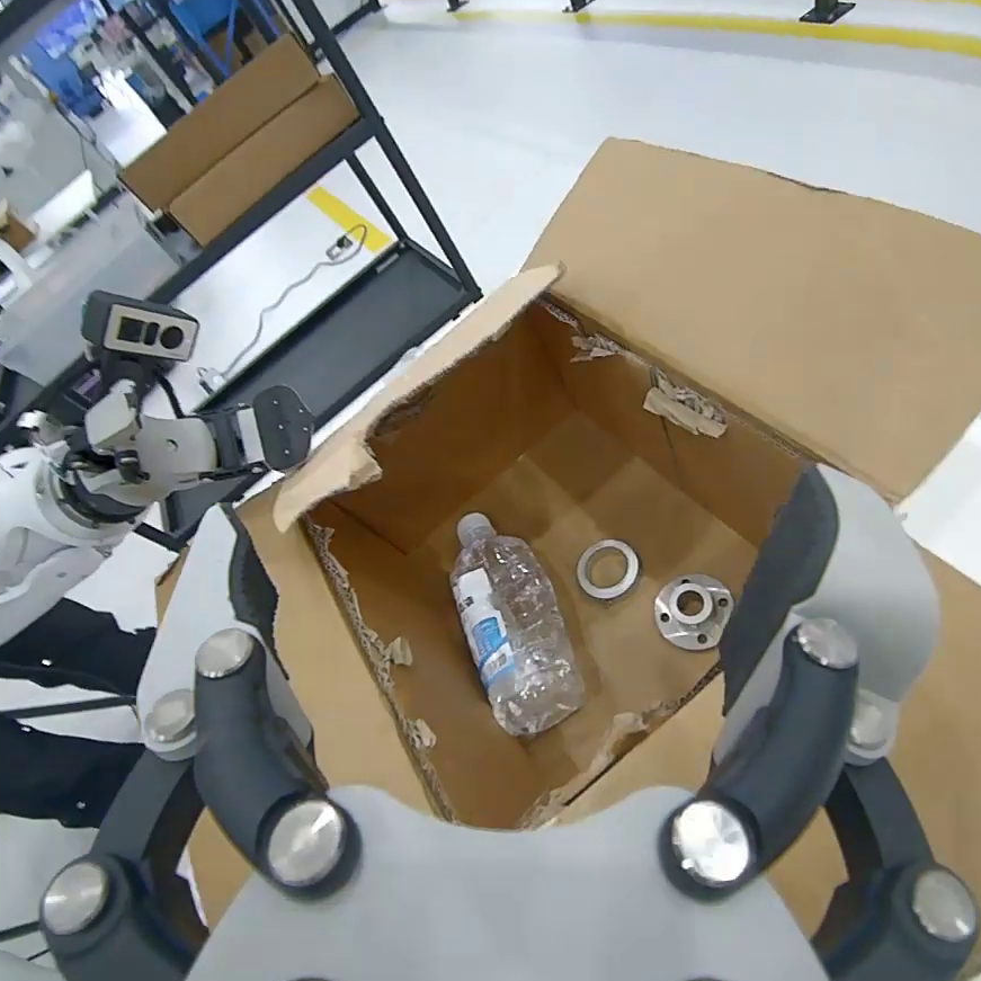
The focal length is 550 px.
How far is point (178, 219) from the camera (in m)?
0.70
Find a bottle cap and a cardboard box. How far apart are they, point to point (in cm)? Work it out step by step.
Bottle cap: at (473, 524), depth: about 47.1 cm
Cardboard box: at (308, 124), depth: about 74.4 cm
Gap across the image: about 58.9 cm
Depth gap = 74.4 - 47.1 = 27.3 cm
Total distance = sqrt(gap across the image^2 + depth gap^2) = sqrt(58.9^2 + 27.3^2) = 64.9 cm
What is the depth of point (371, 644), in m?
0.31
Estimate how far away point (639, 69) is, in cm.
212.3
